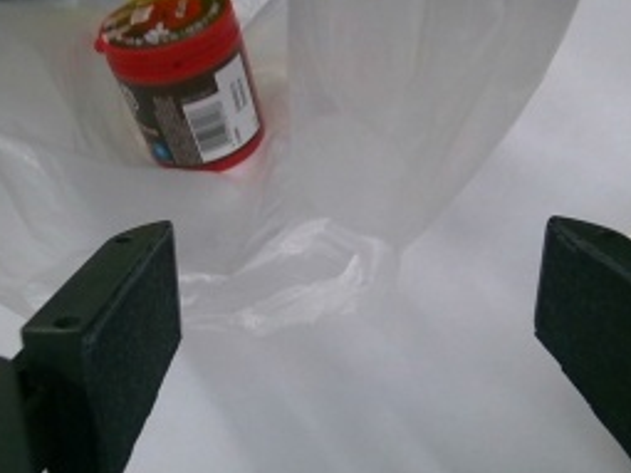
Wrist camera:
the spot at (572, 164) range from camera ... 26.0 cm
the small red jar at (186, 78) depth value ... 24.7 cm
Euclidean the spot at (127, 127)–the small red jar at (186, 78) ... 7.4 cm
